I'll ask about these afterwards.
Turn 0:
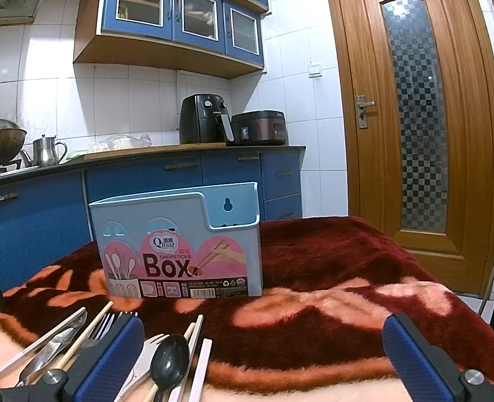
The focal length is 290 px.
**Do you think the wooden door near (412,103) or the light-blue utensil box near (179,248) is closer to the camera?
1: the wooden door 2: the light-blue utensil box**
2

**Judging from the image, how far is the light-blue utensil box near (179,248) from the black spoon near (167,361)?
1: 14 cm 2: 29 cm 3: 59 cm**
1

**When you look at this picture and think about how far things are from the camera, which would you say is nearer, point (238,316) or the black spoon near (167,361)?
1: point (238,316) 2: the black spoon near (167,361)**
2

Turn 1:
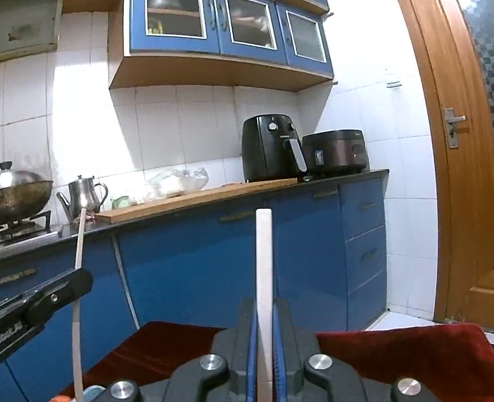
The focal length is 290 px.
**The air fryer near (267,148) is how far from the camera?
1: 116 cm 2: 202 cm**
1

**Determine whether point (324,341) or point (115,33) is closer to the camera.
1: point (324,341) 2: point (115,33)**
1

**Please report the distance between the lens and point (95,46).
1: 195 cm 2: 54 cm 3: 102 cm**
3

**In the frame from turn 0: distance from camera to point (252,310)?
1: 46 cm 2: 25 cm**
2

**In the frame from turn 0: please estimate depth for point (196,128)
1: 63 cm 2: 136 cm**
2

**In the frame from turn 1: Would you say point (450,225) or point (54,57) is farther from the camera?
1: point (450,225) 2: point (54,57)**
1

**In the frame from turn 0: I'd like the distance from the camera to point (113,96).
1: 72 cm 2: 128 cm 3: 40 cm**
2

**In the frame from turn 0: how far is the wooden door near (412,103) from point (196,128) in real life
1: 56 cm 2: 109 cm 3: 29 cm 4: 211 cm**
2

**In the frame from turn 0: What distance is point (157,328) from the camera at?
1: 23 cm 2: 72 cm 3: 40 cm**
1

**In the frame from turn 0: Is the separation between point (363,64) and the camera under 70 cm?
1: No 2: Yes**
1

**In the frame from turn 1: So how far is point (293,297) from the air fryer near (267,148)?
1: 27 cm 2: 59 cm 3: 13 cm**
2

